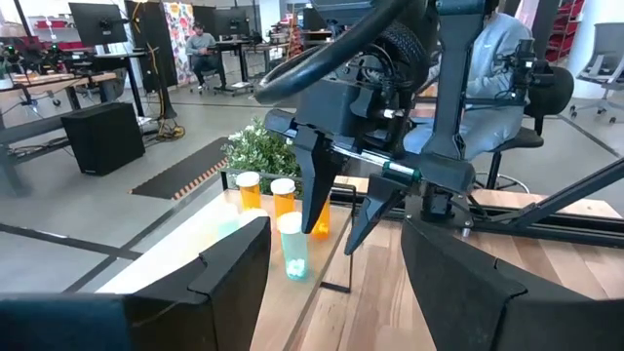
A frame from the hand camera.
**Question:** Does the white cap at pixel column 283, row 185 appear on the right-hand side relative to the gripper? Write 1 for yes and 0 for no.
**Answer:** 0

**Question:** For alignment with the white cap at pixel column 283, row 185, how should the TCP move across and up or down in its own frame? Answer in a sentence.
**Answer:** It's 4.6 centimeters to the left and 7.5 centimeters down in the gripper's frame.

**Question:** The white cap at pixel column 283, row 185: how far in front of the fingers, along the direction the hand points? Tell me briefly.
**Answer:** That'd be 23.8 centimeters.

